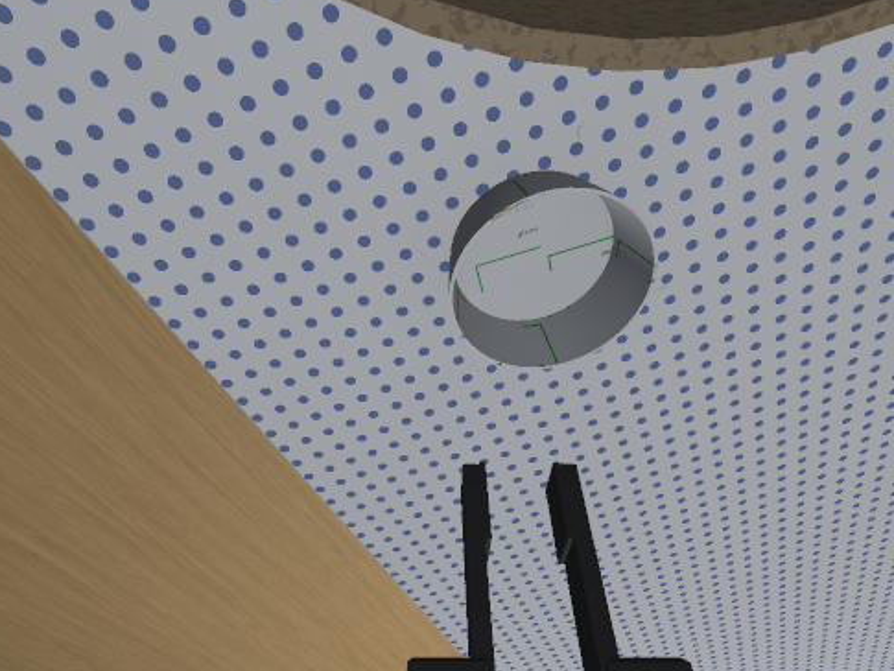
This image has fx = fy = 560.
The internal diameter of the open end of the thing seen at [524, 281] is 7.8 centimetres.
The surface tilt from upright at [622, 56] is 90 degrees.
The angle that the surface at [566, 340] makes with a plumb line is 10 degrees.
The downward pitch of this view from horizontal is 52 degrees.
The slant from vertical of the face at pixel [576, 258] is 90 degrees.
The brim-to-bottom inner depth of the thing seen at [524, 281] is 2.8 centimetres.
